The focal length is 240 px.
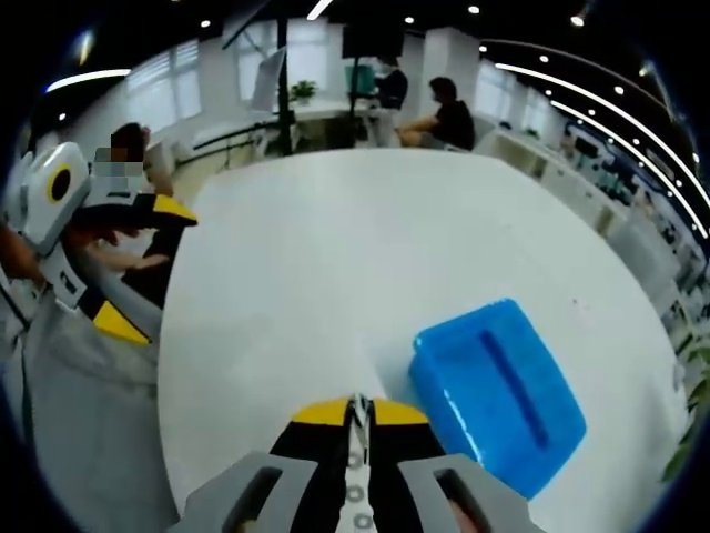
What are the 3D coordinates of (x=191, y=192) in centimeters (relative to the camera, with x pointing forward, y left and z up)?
(214.6, 200.4, 108.2)

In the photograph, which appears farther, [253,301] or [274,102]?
[274,102]

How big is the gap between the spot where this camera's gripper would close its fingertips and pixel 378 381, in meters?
0.08

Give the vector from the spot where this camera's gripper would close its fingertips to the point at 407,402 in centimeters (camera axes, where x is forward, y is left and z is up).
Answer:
(6.1, -3.9, -4.4)

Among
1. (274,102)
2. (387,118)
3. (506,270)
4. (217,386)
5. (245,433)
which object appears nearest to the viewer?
(245,433)

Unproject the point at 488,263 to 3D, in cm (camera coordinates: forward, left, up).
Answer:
(31.8, -19.7, 2.9)

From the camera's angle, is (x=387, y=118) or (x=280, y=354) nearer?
(x=280, y=354)

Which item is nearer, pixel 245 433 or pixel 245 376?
pixel 245 433

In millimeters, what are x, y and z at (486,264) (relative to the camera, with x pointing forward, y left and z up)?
(316, -192, 27)

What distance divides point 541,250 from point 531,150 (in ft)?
8.13

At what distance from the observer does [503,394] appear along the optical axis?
184mm

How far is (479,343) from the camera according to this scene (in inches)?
8.83

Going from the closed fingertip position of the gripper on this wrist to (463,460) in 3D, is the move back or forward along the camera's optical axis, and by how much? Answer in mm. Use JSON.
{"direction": "back", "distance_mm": 76}

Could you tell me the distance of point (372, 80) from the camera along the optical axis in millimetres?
1092

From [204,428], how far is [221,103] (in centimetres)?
426.0

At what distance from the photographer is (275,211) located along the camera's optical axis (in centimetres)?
37.7

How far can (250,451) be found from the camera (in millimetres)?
145

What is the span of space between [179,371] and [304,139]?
8.282 feet

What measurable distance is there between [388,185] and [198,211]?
40.6cm

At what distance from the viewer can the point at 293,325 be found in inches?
9.18

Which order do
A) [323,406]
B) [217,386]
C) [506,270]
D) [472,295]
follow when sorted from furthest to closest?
[506,270], [472,295], [217,386], [323,406]

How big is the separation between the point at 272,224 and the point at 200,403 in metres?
0.28

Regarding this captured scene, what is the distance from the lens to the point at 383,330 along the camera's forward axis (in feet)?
0.77

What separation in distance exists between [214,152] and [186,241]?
415.8 cm

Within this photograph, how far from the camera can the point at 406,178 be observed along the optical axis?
0.50 metres

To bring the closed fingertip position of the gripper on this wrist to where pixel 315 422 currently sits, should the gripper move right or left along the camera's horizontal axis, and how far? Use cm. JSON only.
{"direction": "left", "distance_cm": 2.0}

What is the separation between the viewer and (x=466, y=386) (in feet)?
0.63
